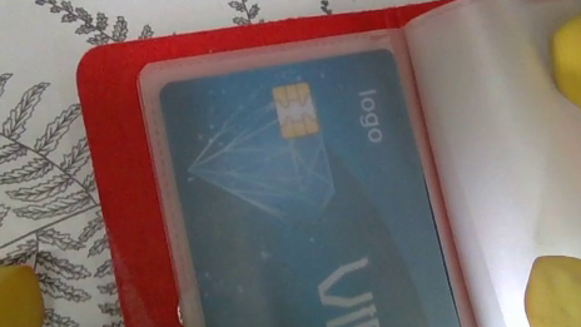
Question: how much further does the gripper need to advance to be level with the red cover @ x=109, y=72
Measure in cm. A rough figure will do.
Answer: 2 cm

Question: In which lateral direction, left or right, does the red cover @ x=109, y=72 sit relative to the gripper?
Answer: left

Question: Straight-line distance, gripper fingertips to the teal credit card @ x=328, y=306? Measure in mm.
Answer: 11 mm

